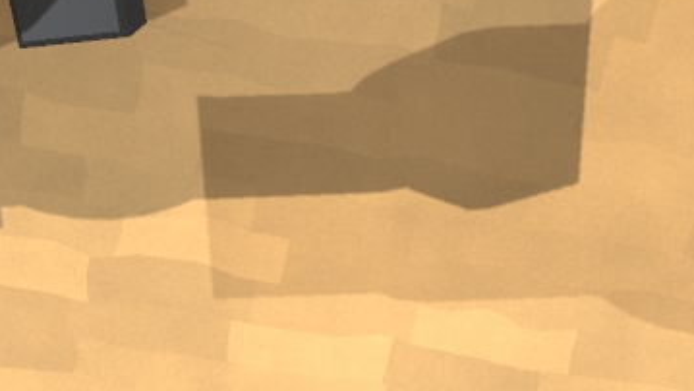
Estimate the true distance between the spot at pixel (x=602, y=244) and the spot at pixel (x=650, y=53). 4.0 centimetres
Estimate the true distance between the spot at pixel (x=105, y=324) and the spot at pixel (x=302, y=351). 4.2 centimetres
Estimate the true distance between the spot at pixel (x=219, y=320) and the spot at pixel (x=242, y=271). 1.2 centimetres
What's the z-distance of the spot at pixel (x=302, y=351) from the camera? 17.6 centimetres
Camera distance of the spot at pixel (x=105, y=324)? 17.2 centimetres
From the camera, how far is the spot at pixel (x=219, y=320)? 17.3 centimetres
